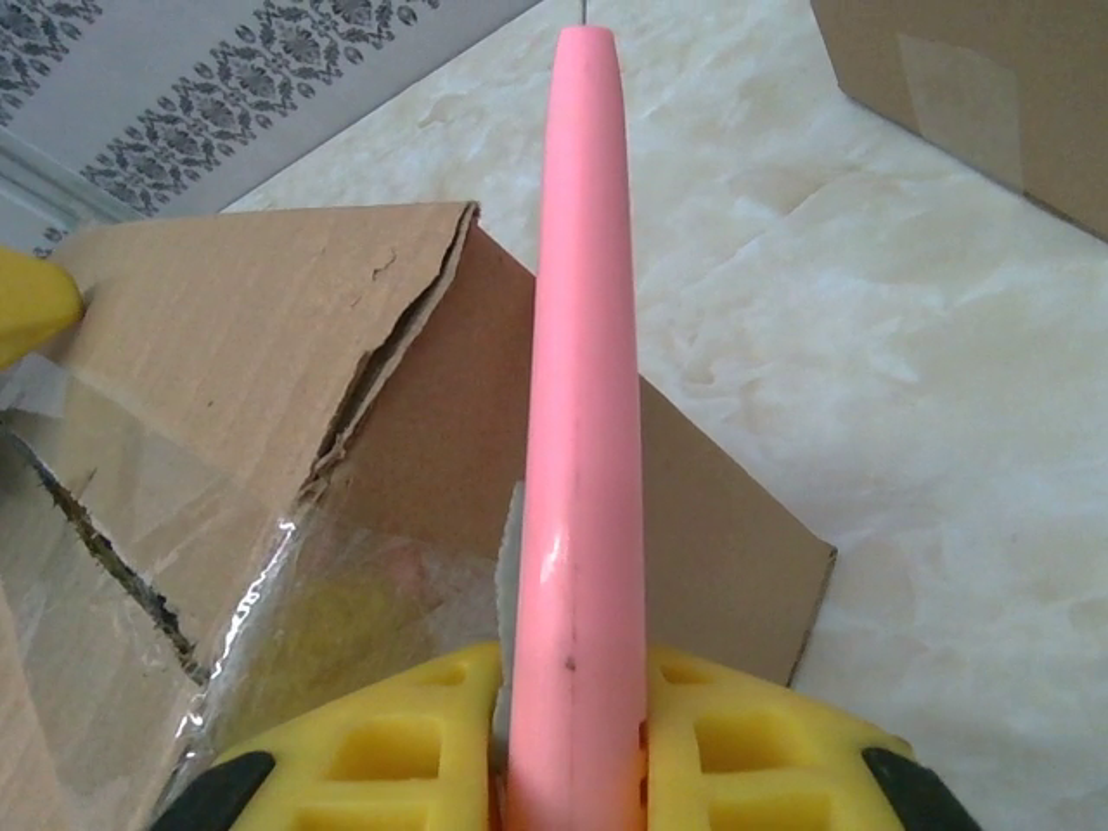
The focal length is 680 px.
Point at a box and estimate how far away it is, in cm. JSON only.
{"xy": [264, 459], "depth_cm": 9.6}
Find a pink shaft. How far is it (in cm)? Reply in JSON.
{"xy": [579, 682], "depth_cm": 6.3}
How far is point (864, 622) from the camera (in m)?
0.191
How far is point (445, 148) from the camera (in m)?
0.458
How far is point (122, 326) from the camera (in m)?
0.155
